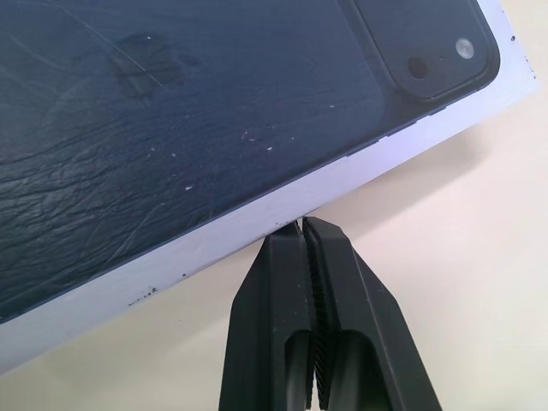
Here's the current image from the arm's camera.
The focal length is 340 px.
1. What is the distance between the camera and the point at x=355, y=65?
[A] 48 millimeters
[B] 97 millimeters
B
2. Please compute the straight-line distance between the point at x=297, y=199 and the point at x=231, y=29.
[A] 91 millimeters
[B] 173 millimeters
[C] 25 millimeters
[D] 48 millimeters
D
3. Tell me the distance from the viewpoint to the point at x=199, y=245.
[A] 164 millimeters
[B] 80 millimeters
B
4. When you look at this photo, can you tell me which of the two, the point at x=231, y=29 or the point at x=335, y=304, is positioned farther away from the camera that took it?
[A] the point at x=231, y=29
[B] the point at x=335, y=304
A
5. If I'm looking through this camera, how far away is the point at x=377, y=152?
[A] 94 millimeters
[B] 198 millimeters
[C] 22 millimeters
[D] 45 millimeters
A
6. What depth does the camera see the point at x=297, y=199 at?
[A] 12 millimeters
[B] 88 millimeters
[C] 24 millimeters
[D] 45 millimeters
B
